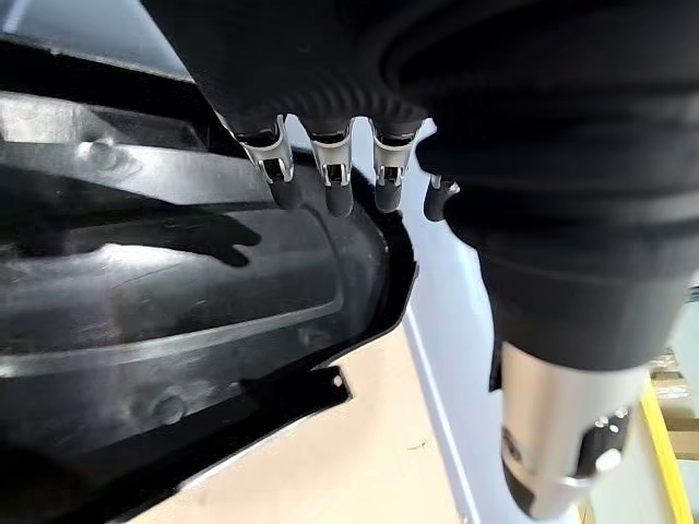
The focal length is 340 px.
**Has the surface at [656, 60] got more than 1.6 cm of space between it and the camera? Reply YES or NO.**
YES

**14 cm: is the surface at [555, 481] farther than that from the camera? Reply YES or NO.**
NO

**How far does the surface at [421, 161] lie from the point of view of this shot?**
I'd estimate 7.3 cm.

**Given 9 cm, is the surface at [206, 501] nearer the camera than that? Reply YES or NO.**
NO

**From this vantage point, how far off is the surface at [424, 92]?**
It's about 6.1 cm away.

**So how far away from us is the surface at [593, 158] in this picture?**
It's 4.8 cm away.

**Measure the straight-line distance from the surface at [555, 481] to the surface at [656, 60].**
I'd say 7.7 cm.

